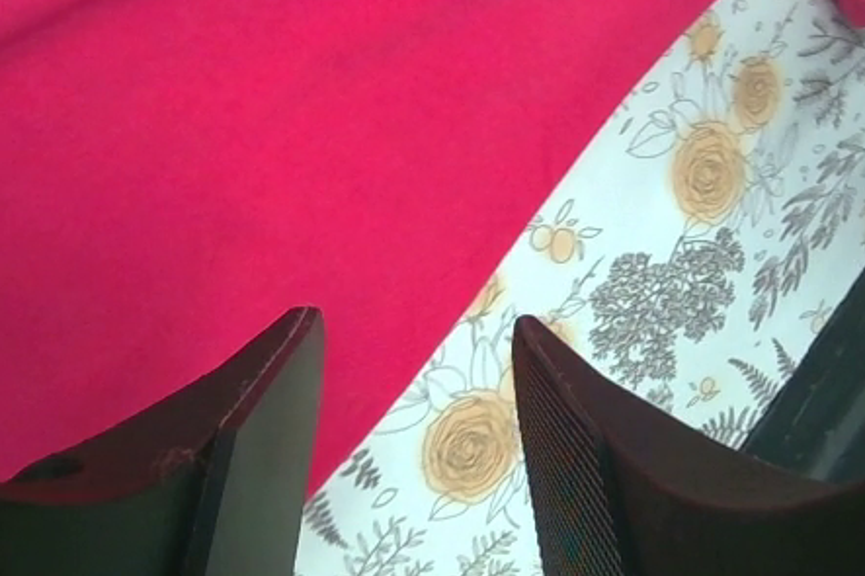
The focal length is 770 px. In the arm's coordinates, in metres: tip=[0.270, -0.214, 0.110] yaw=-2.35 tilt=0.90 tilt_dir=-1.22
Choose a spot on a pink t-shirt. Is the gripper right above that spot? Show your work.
Pink t-shirt: pixel (192, 47)
Going straight down, the gripper lands at: (269, 270)
Error right in the image: about -0.022 m
Error up in the image: about 0.064 m
Image right, in the arm's axes = (cos(yaw), sin(yaw)) = (cos(-2.35), sin(-2.35)) = (-0.703, -0.711)
Image up, in the arm's axes = (-sin(yaw), cos(yaw)) = (0.711, -0.703)
Move = error right * image right + error up * image up = -0.022 * (-0.703, -0.711) + 0.064 * (0.711, -0.703) = (0.061, -0.029) m
New position = tip + move = (0.270, -0.214) + (0.061, -0.029) = (0.331, -0.243) m
Distance to move = sqrt(0.061^2 + (-0.029)^2) = 0.068 m
Lined up (within 0.02 m)? 0.068 >= 0.02, so no
